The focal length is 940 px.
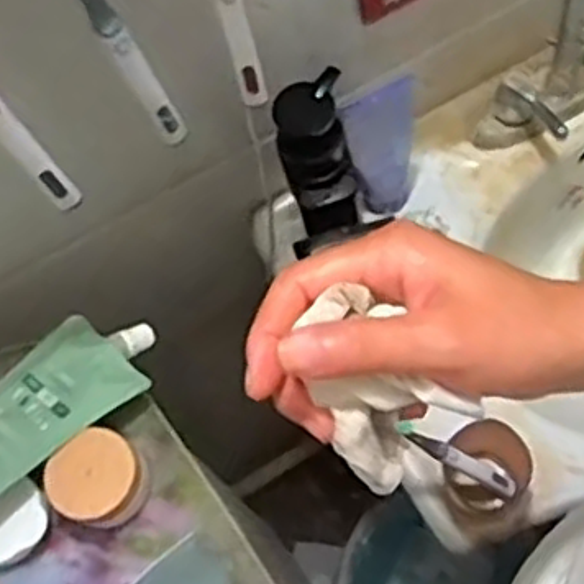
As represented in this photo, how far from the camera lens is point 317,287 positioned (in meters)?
0.353

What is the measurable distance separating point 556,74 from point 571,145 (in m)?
0.080

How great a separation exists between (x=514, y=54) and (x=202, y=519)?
0.495 m

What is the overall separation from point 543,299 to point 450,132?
1.726ft

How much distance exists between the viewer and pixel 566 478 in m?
0.745

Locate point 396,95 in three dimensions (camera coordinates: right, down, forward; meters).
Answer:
(0.079, -0.149, 0.698)

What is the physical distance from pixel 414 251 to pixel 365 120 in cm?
38.6

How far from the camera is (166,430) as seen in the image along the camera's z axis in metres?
0.662

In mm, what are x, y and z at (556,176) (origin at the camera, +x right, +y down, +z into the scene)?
(250, -109, 857)

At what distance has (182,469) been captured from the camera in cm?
64.7

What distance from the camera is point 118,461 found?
1.993 ft

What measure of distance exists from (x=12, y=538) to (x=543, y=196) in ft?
1.765

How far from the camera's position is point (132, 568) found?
630mm

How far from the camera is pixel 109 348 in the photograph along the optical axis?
66.1 centimetres

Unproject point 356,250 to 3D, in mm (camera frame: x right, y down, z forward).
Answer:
(25, -16, 351)

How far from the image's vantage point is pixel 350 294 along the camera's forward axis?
350 millimetres

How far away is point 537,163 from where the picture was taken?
830 millimetres
